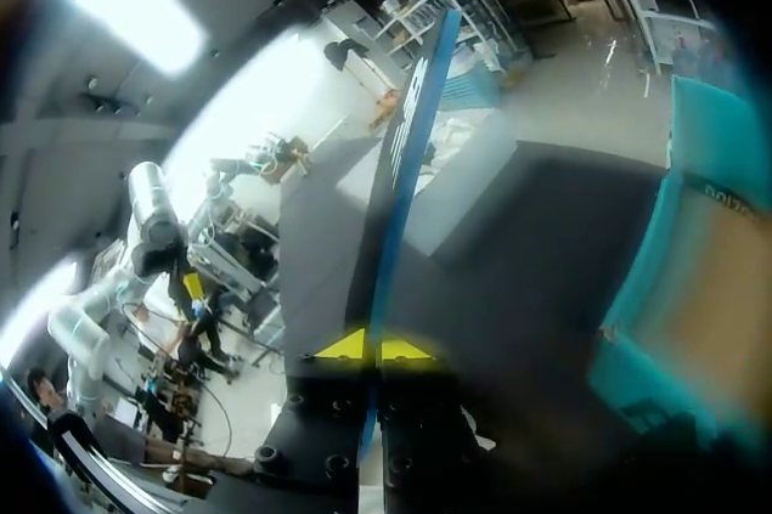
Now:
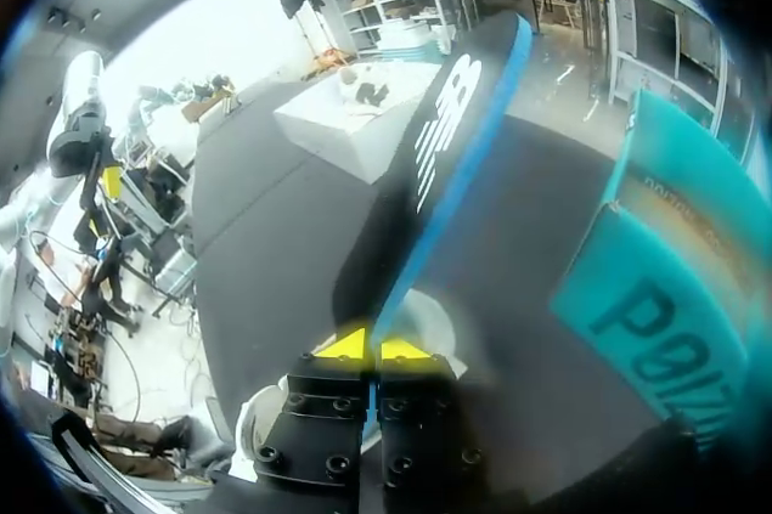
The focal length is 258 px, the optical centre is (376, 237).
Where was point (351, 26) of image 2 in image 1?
[402, 63]
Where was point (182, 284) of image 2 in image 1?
[281, 337]
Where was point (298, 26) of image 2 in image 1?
[351, 75]
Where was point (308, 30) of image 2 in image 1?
[362, 78]
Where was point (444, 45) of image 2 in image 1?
[492, 62]
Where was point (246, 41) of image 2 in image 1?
[305, 100]
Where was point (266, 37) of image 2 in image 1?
[324, 92]
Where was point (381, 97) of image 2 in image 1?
[430, 157]
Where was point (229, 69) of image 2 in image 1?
[295, 128]
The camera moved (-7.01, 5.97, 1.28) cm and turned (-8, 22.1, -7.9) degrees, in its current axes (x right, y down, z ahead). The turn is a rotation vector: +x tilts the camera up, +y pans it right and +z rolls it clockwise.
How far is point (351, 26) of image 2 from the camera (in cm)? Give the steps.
In image 1: (402, 63)
Lens distortion: too large to triangulate
Depth by eye: about 367.4 cm
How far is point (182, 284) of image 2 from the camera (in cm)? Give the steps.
In image 1: (281, 337)
Lens distortion: too large to triangulate
Depth by eye: about 152.6 cm
